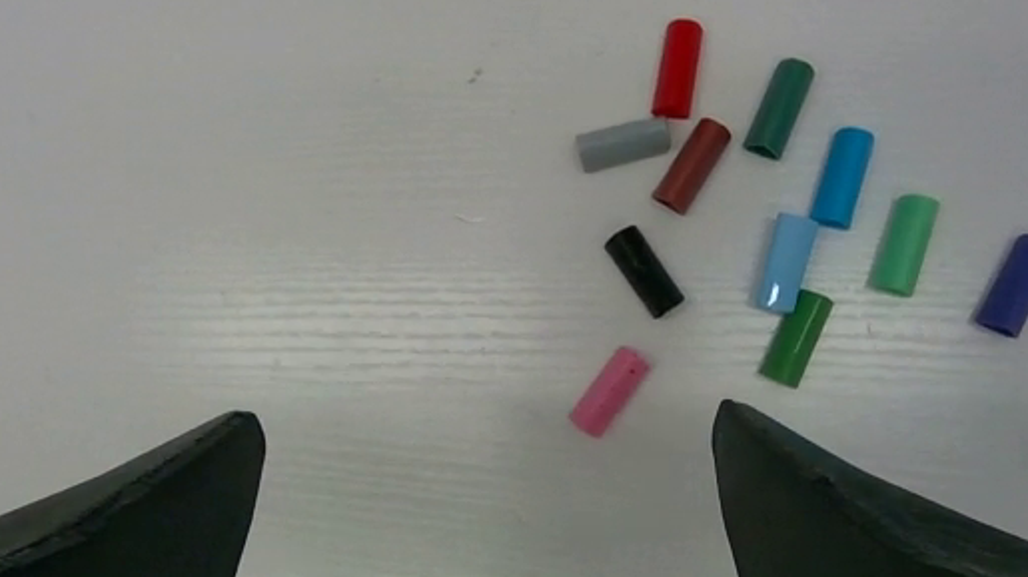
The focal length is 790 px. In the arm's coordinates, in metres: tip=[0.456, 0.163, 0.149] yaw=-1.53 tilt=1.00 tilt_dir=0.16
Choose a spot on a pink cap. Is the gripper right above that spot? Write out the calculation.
Pink cap: pixel (625, 368)
Where the gripper would land: (568, 419)
Error right in the picture ≈ 0.021 m
Error up in the picture ≈ 0.016 m
Picture right, in the arm's axes = (cos(yaw), sin(yaw)) = (cos(-1.53), sin(-1.53)) = (0.041, -0.999)
Picture up, in the arm's axes = (-sin(yaw), cos(yaw)) = (0.999, 0.041)
Move = error right × picture right + error up × picture up = 0.021 × (0.041, -0.999) + 0.016 × (0.999, 0.041) = (0.017, -0.020) m
Goal = tip + move = (0.456, 0.163) + (0.017, -0.020) = (0.473, 0.143) m
Distance to move = √(0.017² + (-0.020)²) = 0.026 m
Lined up (within 0.02 m)? 0.026 ≥ 0.02, so no
